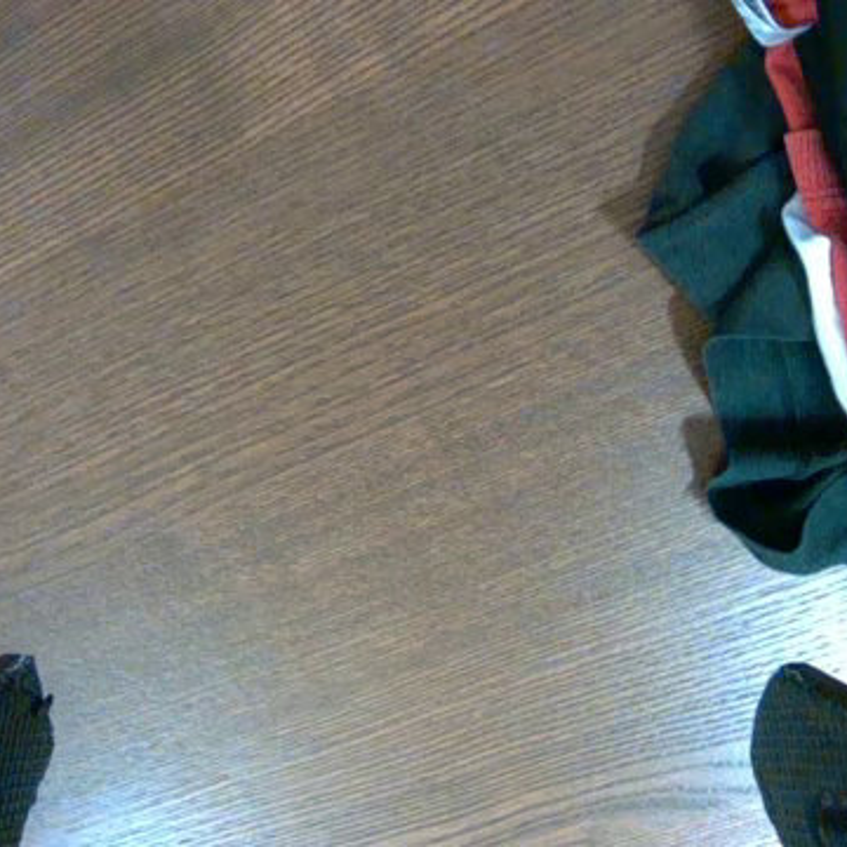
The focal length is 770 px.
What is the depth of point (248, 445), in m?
0.271
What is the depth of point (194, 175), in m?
0.259
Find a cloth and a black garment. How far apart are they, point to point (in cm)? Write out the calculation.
Cloth: pixel (838, 292), depth ≈ 21.9 cm
Black garment: pixel (796, 497), depth ≈ 23.9 cm
Offset in the image plane ≈ 6.1 cm
Depth offset = 23.9 - 21.9 = 2.0 cm
Straight-line distance = √(offset in the image plane² + depth offset²) = √(6.1² + 2.0²) = 6.4 cm
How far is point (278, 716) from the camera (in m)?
0.285
